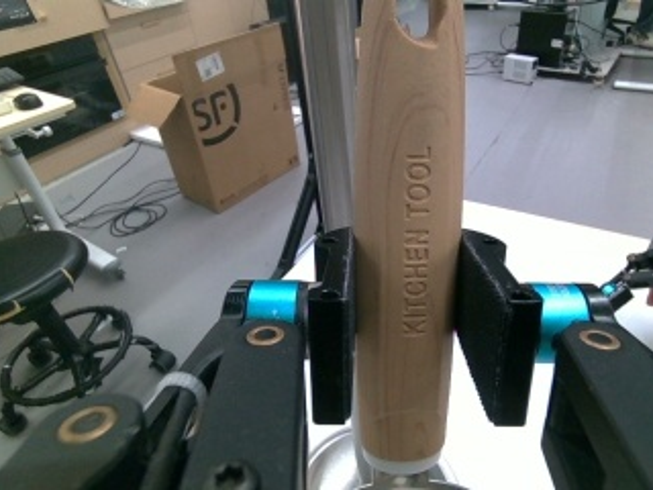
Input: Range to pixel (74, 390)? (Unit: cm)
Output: 113.3 centimeters
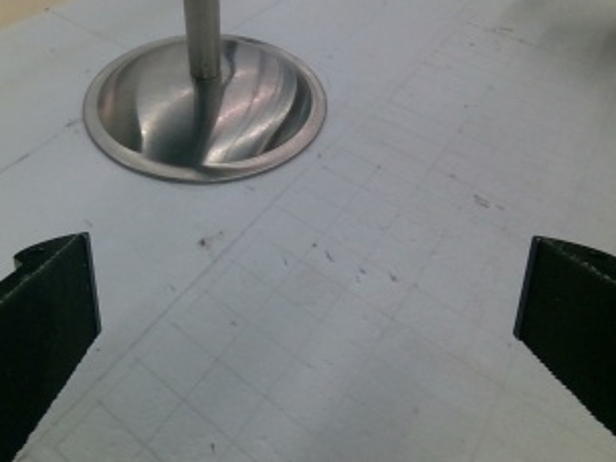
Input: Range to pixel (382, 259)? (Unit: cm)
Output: 20.5 centimeters
